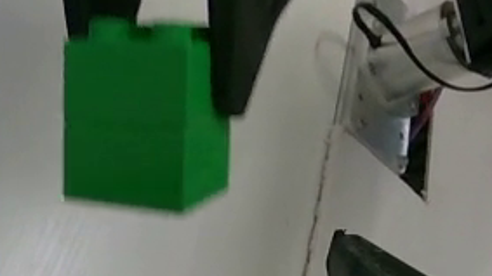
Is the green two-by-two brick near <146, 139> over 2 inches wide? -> No.
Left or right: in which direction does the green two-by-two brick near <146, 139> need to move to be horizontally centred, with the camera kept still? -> right
